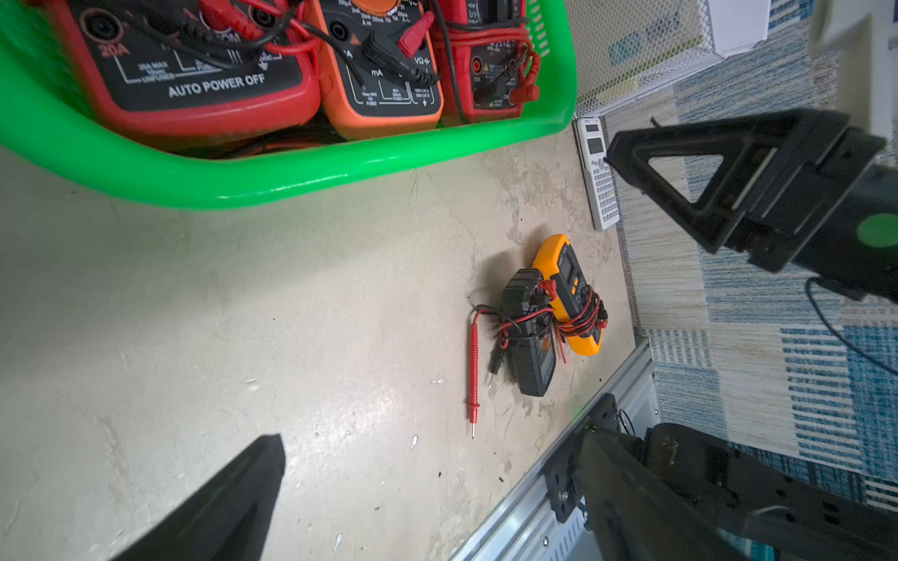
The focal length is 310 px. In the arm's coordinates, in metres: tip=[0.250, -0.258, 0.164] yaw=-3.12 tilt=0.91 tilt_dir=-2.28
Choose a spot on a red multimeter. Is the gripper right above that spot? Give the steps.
Red multimeter: pixel (494, 53)
Going straight down, the gripper lands at: (289, 384)
Error right in the picture ≈ 0.097 m
Error up in the picture ≈ 0.215 m
Picture right, in the arm's axes = (cos(yaw), sin(yaw)) = (cos(-3.12), sin(-3.12)) = (-1.000, -0.022)
Picture up, in the arm's axes = (-sin(yaw), cos(yaw)) = (0.022, -1.000)
Move = error right × picture right + error up × picture up = 0.097 × (-1.000, -0.022) + 0.215 × (0.022, -1.000) = (-0.092, -0.217) m
Target = tip + move = (0.250, -0.258) + (-0.092, -0.217) = (0.158, -0.475) m
Distance to move = √((-0.092)² + (-0.217)²) = 0.236 m
Lined up (within 0.02 m)? 0.236 ≥ 0.02, so no
